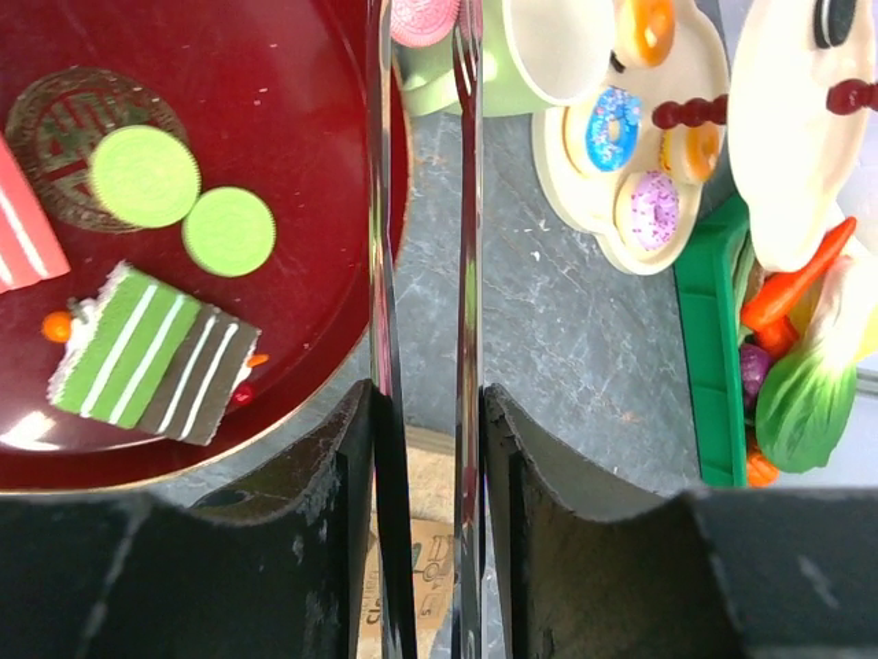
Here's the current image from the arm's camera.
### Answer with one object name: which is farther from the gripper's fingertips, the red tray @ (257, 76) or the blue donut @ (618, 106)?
The blue donut

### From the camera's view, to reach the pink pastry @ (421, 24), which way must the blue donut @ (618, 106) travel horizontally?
Left

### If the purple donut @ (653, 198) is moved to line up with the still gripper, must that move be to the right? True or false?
False

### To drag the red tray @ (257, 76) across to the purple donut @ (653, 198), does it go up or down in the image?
Down

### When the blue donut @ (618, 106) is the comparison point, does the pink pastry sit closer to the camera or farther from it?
Closer

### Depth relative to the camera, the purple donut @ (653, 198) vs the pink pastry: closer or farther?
Farther

